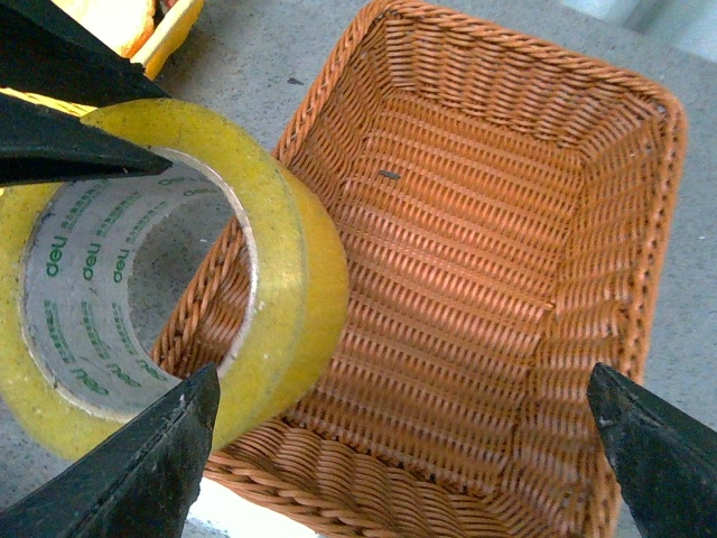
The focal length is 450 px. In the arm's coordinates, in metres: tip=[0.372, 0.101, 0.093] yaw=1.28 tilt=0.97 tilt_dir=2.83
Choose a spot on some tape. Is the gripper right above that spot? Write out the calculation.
Tape: pixel (81, 374)
Going straight down, the gripper lands at: (360, 442)
Gap right in the image ≈ -0.095 m
Gap up in the image ≈ 0.007 m
Image right, in the arm's axes = (cos(yaw), sin(yaw)) = (cos(1.28), sin(1.28)) = (0.287, 0.958)
Image up, in the arm's axes = (-sin(yaw), cos(yaw)) = (-0.958, 0.287)
Move = gap right × image right + gap up × image up = -0.095 × (0.287, 0.958) + 0.007 × (-0.958, 0.287) = (-0.034, -0.089) m
Target = tip + move = (0.372, 0.101) + (-0.034, -0.089) = (0.338, 0.012) m
Length of the move = √((-0.034)² + (-0.089)²) = 0.095 m
Lined up (within 0.02 m)? 0.095 ≥ 0.02, so no
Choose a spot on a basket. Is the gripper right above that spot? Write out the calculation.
Basket: pixel (494, 170)
Going straight down, the gripper lands at: (360, 442)
Gap right in the image ≈ 0.100 m
Gap up in the image ≈ 0.195 m
Image right, in the arm's axes = (cos(yaw), sin(yaw)) = (cos(1.28), sin(1.28)) = (0.287, 0.958)
Image up, in the arm's axes = (-sin(yaw), cos(yaw)) = (-0.958, 0.287)
Move = gap right × image right + gap up × image up = 0.100 × (0.287, 0.958) + 0.195 × (-0.958, 0.287) = (-0.158, 0.152) m
Target = tip + move = (0.372, 0.101) + (-0.158, 0.152) = (0.214, 0.253) m
Length of the move = √((-0.158)² + 0.152²) = 0.219 m
Lined up (within 0.02 m)? 0.219 ≥ 0.02, so no
